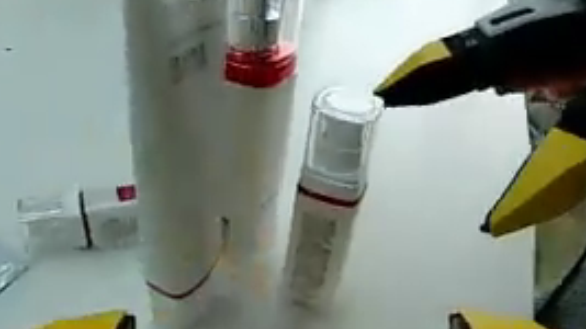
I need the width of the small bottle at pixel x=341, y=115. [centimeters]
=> 2.8 centimeters
